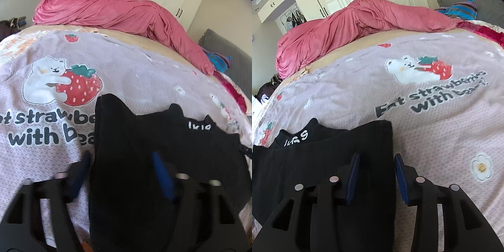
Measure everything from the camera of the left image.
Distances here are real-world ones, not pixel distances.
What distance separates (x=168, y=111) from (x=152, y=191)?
141 millimetres

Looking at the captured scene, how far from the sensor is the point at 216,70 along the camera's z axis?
99.3cm

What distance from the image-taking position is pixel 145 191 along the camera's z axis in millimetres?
108

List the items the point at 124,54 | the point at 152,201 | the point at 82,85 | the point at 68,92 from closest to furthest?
1. the point at 152,201
2. the point at 68,92
3. the point at 82,85
4. the point at 124,54

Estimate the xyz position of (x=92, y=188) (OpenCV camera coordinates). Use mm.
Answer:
(-31, 57, 96)

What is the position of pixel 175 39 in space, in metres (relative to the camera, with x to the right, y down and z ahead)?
(0.448, -0.763, 0.784)

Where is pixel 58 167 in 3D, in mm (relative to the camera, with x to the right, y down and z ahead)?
(-70, 45, 106)

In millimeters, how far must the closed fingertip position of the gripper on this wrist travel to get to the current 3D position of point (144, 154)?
27

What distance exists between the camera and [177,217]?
40 mm

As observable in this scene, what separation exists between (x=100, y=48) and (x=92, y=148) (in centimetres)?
30.3

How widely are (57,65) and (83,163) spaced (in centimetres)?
21.8

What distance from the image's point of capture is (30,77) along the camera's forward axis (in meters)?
0.150

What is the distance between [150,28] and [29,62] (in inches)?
39.29

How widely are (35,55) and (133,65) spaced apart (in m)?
0.266

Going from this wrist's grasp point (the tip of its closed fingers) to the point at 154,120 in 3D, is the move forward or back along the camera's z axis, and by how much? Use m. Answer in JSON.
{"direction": "forward", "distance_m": 0.053}

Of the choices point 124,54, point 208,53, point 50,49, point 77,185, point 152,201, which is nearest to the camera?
point 77,185

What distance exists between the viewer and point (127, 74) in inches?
9.97

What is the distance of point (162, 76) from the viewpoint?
12.15 inches

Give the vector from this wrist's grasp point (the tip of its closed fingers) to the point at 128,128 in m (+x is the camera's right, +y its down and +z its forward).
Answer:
(0.008, -0.029, 0.016)

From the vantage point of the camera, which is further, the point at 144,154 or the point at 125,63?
the point at 125,63

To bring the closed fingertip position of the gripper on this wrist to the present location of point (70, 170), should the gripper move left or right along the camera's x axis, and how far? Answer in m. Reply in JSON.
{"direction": "left", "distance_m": 0.035}

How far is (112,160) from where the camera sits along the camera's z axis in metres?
0.117

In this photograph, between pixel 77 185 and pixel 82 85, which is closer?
pixel 77 185

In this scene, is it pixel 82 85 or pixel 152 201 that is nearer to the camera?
pixel 152 201

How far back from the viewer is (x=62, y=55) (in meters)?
0.222

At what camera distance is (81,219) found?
0.083m

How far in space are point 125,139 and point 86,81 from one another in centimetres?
13.5
